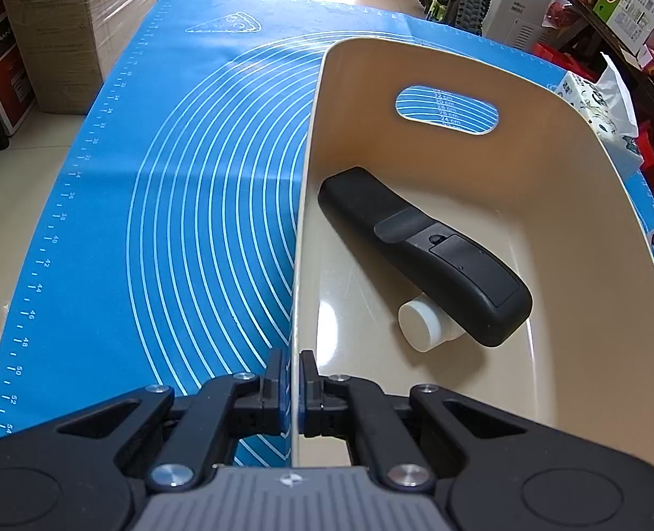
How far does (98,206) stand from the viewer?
0.863 feet

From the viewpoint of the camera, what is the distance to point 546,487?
5.0 cm

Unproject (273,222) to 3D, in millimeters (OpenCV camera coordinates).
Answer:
(-38, -31, 283)

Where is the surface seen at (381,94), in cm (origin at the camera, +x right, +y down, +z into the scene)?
(3.8, -11.6, 25.5)

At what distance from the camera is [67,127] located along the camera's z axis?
2.797 feet

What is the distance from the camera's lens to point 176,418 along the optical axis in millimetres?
82

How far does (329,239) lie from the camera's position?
0.28 meters

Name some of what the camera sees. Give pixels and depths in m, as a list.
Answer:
- black remote (421,255): 0.239 m
- white capped bottle (424,325): 0.231 m
- beige bin (577,190): 0.250 m

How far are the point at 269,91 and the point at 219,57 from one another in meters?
0.08

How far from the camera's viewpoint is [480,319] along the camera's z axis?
212 mm

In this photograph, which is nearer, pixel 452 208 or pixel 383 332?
pixel 383 332

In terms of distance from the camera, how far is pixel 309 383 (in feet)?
0.36

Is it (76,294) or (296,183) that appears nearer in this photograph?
(76,294)

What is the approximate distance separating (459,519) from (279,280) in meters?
0.22

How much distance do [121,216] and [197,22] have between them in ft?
0.94

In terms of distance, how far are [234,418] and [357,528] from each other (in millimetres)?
54

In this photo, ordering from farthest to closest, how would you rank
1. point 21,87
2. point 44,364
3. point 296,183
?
point 21,87 → point 296,183 → point 44,364

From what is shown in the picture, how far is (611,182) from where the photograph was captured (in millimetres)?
217
